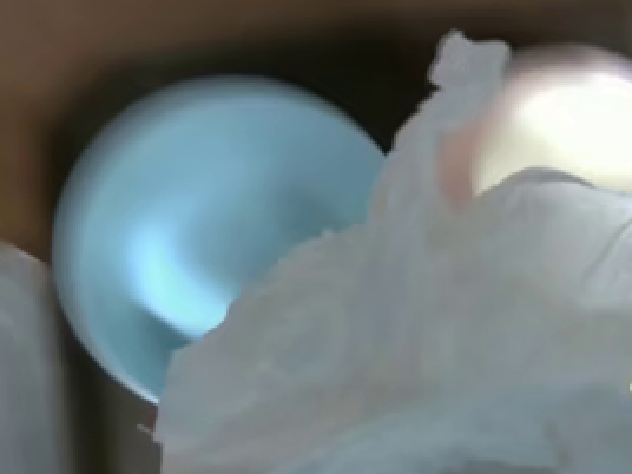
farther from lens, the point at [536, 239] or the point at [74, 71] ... The point at [74, 71]
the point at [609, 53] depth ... 345 mm
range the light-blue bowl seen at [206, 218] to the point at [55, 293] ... 66 mm
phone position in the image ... No phone in this image
